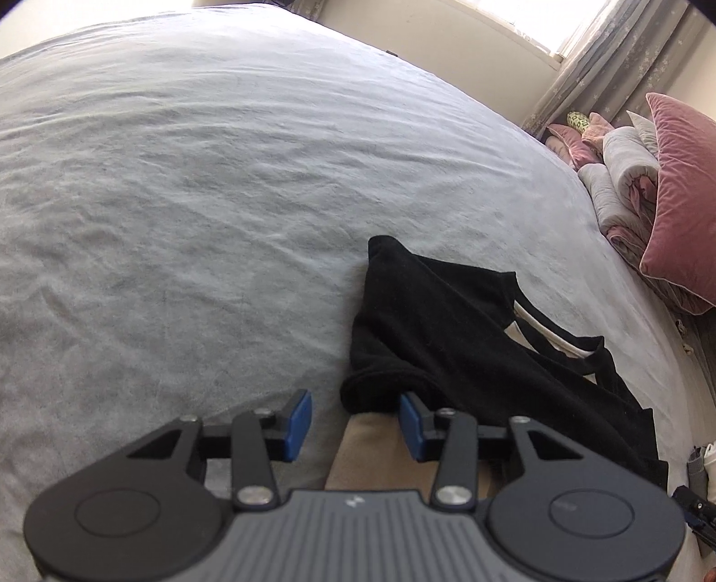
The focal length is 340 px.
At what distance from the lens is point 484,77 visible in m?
1.773

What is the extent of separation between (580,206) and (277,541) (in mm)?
950

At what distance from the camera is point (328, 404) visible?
0.170 m

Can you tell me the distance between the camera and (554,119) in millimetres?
1646

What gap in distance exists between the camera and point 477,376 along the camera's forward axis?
0.204 m

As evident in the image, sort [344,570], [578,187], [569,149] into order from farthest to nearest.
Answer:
[569,149]
[578,187]
[344,570]

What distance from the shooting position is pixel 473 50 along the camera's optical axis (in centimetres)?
168.7

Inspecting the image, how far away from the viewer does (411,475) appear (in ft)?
0.463

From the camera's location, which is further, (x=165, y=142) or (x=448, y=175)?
(x=448, y=175)

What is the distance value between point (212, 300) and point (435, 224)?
0.231m

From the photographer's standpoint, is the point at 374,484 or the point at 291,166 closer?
the point at 374,484

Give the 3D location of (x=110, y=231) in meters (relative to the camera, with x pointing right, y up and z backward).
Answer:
(-0.162, 0.042, -0.178)

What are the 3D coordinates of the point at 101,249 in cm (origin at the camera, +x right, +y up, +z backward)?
(-16.0, 3.0, -16.8)

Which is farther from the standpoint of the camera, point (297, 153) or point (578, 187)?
point (578, 187)

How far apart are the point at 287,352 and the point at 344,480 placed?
0.076 metres

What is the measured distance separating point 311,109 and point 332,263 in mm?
280

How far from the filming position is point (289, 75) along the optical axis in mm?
480

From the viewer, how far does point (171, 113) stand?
0.943ft

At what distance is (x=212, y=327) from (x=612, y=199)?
3.293 ft

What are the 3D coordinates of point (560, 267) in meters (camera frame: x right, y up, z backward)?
(0.281, 0.037, -0.414)

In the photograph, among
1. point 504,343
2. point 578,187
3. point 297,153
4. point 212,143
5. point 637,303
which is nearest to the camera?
point 504,343

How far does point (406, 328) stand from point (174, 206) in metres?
0.182

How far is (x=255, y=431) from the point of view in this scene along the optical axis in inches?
3.33
